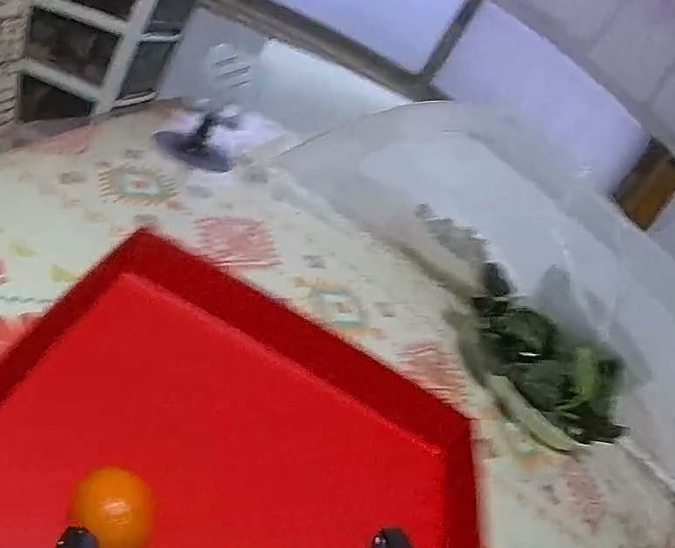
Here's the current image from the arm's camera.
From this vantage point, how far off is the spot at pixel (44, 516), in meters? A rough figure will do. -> It's about 0.15 meters away.
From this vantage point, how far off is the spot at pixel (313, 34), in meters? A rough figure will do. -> It's about 1.50 meters away.
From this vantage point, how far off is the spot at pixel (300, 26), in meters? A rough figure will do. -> It's about 1.50 meters away.
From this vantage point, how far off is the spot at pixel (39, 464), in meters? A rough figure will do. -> It's about 0.17 meters away.
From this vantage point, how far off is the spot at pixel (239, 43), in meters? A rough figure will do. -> It's about 1.46 meters away.
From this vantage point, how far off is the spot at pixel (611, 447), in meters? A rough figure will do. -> It's about 0.53 meters away.
